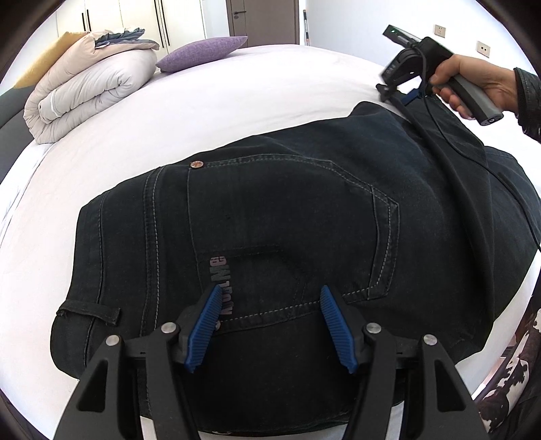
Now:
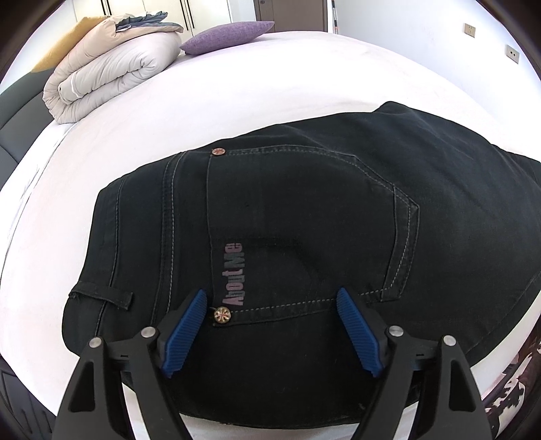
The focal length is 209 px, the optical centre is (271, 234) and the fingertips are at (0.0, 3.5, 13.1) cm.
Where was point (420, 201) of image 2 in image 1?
[399, 198]
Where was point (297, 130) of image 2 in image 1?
[273, 139]
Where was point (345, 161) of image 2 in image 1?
[321, 166]
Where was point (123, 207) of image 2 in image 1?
[106, 223]
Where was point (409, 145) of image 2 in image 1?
[386, 140]
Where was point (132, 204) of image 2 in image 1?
[114, 220]
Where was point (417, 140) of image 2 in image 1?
[393, 135]
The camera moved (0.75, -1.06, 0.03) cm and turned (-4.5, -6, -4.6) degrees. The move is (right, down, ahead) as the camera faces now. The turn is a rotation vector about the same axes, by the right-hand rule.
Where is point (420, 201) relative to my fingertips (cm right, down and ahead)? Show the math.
Match in image 1: (399, 198)
Lens distortion: too large to triangulate
Estimated depth ≈ 14.1 cm
Right of the camera ≈ 12.5 cm
Down from the camera ≈ -2.7 cm
Offset = (right, down, depth) - fingertips = (12.5, -2.7, 14.1) - (0.0, 3.5, 13.1) = (12.5, -6.2, 1.0) cm
Between the fingers? no
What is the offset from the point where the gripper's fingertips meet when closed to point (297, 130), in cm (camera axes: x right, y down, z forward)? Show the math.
Match in image 1: (273, 139)
Lens distortion: too large to triangulate
Estimated depth ≈ 18.6 cm
Right of the camera ≈ 2.5 cm
Down from the camera ≈ -10.3 cm
Offset = (right, down, depth) - fingertips = (2.5, -10.3, 18.6) - (0.0, 3.5, 13.1) = (2.5, -13.8, 5.5) cm
Between the fingers? no
